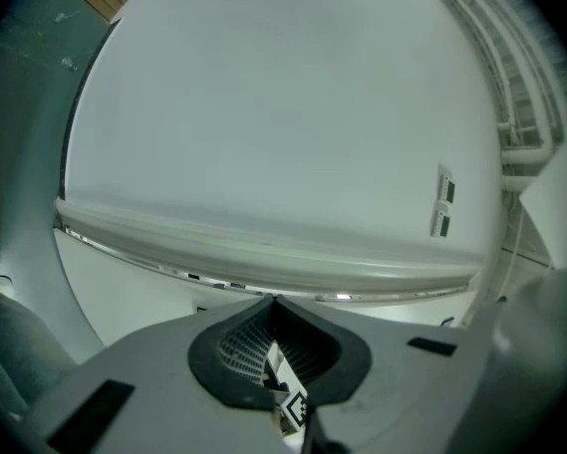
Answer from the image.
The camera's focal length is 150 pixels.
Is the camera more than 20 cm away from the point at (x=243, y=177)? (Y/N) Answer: Y
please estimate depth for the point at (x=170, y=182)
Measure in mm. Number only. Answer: 277
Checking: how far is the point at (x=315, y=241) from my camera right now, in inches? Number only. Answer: 12.9
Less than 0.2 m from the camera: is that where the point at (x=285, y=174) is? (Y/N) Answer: N
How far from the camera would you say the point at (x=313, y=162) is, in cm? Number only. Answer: 29.5
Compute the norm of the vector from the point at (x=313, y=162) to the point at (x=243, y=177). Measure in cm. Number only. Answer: 14.7
